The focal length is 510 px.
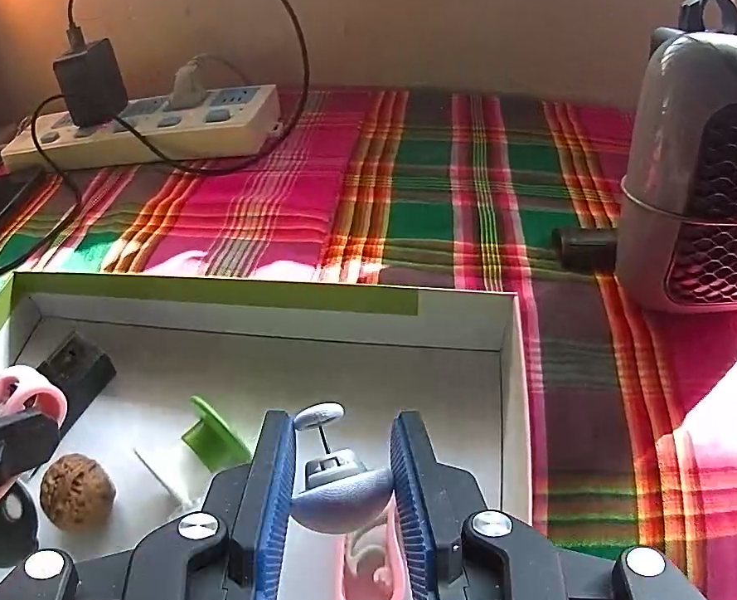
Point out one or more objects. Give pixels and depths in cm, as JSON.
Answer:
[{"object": "small grey egg-shaped gadget", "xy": [337, 488], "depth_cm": 11.3}]

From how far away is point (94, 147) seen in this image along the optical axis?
1.139 ft

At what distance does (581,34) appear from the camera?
0.35 metres

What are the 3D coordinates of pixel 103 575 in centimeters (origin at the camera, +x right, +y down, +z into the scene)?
(-4.2, 4.5, 6.6)

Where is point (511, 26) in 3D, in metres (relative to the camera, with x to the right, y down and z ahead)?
(0.118, -0.219, 0.357)

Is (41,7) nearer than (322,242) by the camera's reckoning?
No

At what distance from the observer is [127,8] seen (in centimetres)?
38.6

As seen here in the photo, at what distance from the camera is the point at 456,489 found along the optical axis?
3.54 inches

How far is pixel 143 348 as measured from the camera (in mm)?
220

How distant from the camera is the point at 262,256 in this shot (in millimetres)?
264

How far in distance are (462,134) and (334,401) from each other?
237 millimetres

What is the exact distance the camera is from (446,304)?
0.630 feet

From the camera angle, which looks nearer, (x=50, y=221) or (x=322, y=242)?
(x=322, y=242)

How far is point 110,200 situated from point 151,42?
19.8 cm

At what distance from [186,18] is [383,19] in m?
0.18

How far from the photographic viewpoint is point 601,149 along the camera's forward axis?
1.095 ft

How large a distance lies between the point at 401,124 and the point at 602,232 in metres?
0.18

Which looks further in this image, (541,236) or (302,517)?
(541,236)
